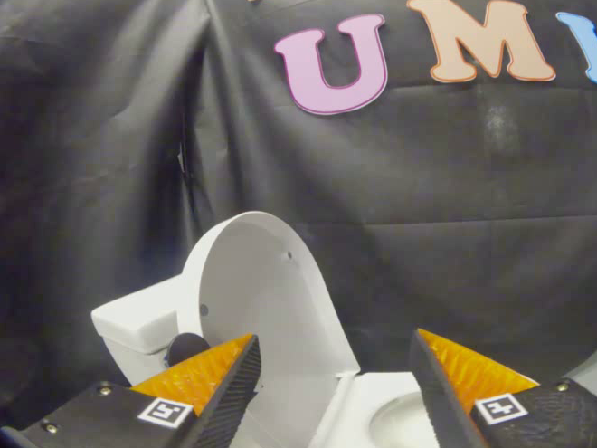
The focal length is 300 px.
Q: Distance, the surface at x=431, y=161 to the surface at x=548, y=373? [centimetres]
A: 87.5cm.
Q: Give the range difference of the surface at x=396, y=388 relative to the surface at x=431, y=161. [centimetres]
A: -21.5cm.
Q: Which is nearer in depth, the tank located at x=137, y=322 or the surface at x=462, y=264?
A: The tank located at x=137, y=322.
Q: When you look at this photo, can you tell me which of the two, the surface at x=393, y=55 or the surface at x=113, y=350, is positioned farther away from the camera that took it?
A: The surface at x=393, y=55.
